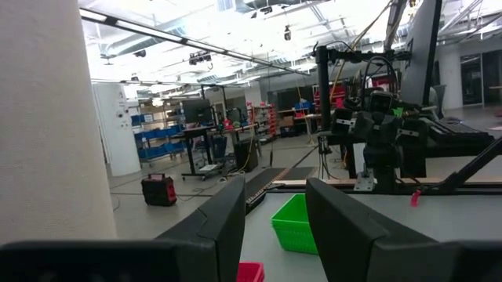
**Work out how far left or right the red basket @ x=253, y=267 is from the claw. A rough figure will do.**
left 0.01 m

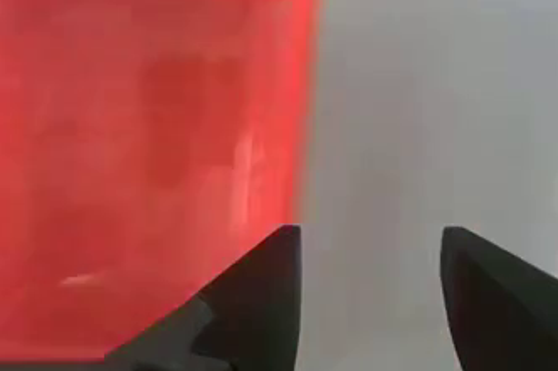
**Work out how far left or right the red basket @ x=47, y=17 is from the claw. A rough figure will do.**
left 0.09 m

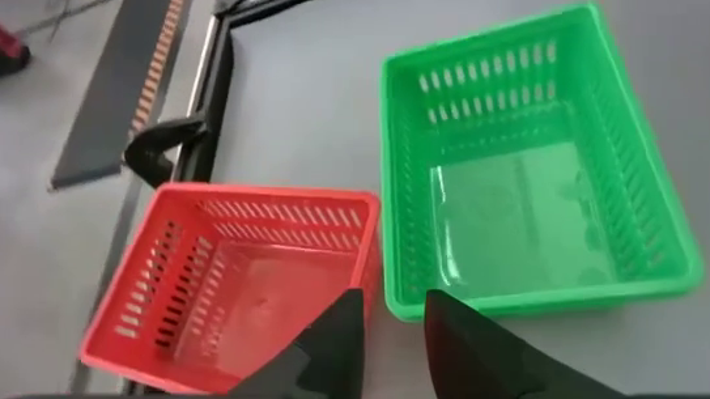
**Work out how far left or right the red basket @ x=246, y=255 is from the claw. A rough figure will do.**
left 0.09 m

